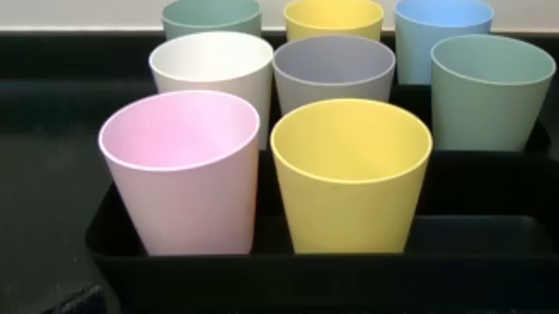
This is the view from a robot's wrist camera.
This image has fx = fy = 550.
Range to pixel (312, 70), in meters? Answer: About 0.369m from the camera.
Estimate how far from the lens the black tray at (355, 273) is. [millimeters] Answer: Close to 265mm.
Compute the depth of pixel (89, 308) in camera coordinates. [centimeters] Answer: I'd estimate 9.8cm.
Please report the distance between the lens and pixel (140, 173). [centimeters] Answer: I'd estimate 24.5cm.
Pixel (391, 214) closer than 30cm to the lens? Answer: yes
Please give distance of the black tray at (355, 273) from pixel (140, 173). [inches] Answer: Approximately 4.3in.
